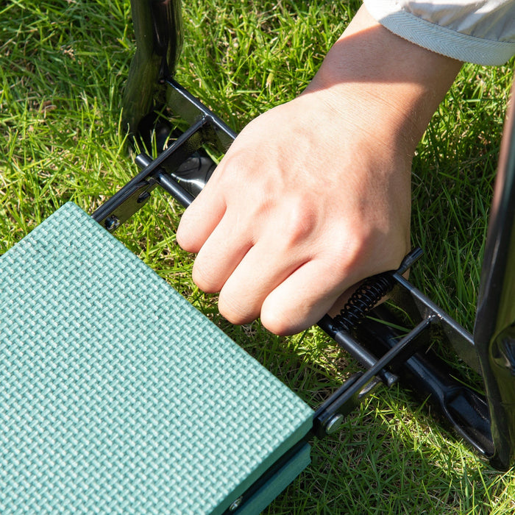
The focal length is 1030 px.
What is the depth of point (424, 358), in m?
0.713
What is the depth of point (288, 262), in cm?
64.5
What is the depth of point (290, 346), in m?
0.772
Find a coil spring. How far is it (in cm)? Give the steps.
Pixel: (363, 301)
Edges: (335, 329), (391, 272)
Size in pixels = √((391 - 335)² + (329 - 272)²) = 80 px
Real size ≈ 5.0 cm
Distance from the camera = focal length × real size / size in pixels = 1030 × 5.0 / 80 = 64.4 cm
